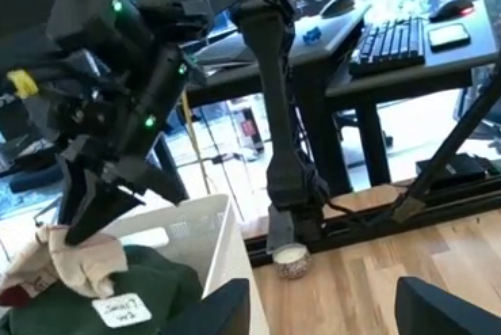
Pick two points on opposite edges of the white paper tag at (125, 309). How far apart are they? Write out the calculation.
True size ≈ 4.6 cm
Edges: (98, 315), (144, 306)
Size in pixels = √((144 − 98)² + (315 − 306)²) = 47 px
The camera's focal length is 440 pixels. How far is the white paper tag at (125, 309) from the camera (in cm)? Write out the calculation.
Depth = focal length × true size / size in pixels = 440 × 4.6 / 47 = 43.1 cm
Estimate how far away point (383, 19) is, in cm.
138.5
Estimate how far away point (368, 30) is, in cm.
127.0
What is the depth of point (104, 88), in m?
0.39
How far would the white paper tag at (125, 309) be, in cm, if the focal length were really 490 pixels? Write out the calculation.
Depth = focal length × true size / size in pixels = 490 × 4.6 / 47 = 48.0 cm
